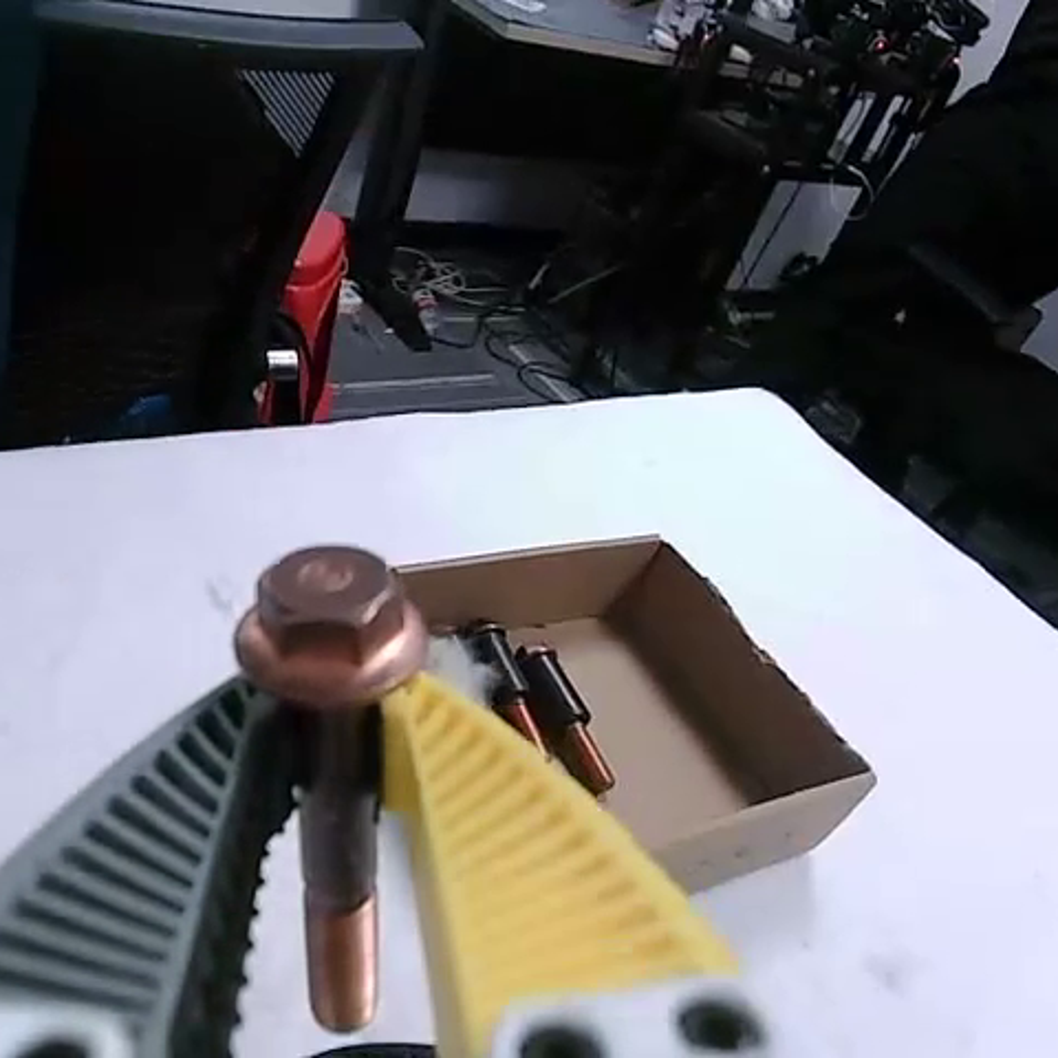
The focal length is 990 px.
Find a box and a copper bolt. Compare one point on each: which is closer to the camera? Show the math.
Box: at (735, 776), depth ≈ 43.8 cm
Copper bolt: at (333, 638), depth ≈ 10.8 cm
Depths: 10.8 < 43.8
Closer to the camera: copper bolt
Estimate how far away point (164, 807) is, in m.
0.10
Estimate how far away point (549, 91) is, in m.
2.30
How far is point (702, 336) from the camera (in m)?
2.21
